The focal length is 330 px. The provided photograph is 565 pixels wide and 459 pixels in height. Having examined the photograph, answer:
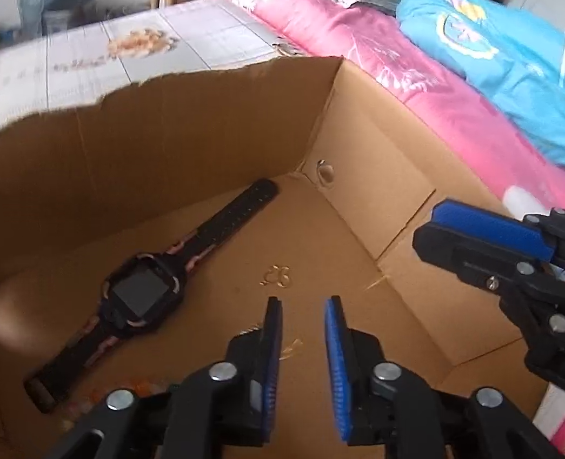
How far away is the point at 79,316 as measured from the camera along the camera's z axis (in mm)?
170

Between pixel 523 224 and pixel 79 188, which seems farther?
pixel 79 188

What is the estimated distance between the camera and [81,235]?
189 mm

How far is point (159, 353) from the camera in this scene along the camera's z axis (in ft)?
0.56

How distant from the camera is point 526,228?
11.4 centimetres

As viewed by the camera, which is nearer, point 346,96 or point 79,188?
point 79,188

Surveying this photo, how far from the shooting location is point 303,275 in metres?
0.23

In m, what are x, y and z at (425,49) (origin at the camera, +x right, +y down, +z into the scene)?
(0.271, -0.349, 0.530)

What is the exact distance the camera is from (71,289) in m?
0.18

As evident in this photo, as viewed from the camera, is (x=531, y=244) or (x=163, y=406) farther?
(x=531, y=244)

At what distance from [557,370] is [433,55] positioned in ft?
2.06

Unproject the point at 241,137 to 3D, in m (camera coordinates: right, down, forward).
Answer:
(-0.027, -0.060, 0.212)

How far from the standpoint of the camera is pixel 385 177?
0.21 metres

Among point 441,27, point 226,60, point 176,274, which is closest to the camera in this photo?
point 176,274

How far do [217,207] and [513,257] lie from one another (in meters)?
0.19

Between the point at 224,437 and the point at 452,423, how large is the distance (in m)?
0.05

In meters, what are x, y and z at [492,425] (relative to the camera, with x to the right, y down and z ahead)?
(0.044, 0.042, 0.051)

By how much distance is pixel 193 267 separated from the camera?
0.20 meters

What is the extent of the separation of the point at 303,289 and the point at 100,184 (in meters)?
0.14

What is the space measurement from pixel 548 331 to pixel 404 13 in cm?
76.1

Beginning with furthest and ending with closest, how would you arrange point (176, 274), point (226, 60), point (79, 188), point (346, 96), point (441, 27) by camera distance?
1. point (441, 27)
2. point (226, 60)
3. point (346, 96)
4. point (176, 274)
5. point (79, 188)

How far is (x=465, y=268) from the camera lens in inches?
4.27

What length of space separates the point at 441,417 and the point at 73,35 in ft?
1.91
